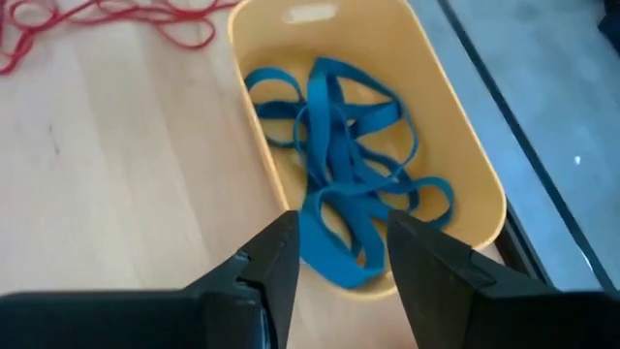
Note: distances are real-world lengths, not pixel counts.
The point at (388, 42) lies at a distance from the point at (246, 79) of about 12 centimetres.
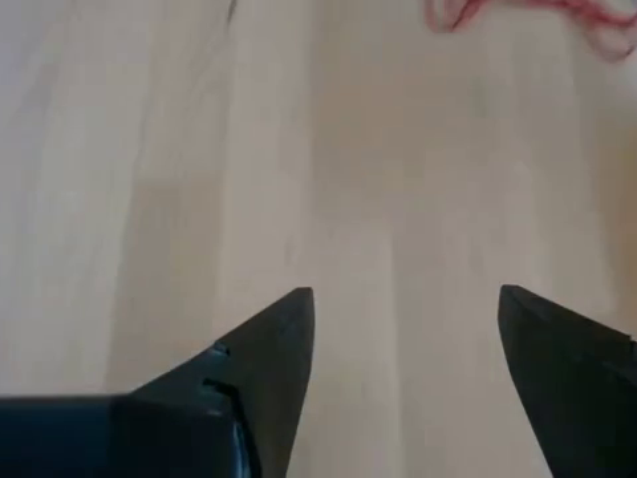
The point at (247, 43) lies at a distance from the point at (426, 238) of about 16 centimetres.
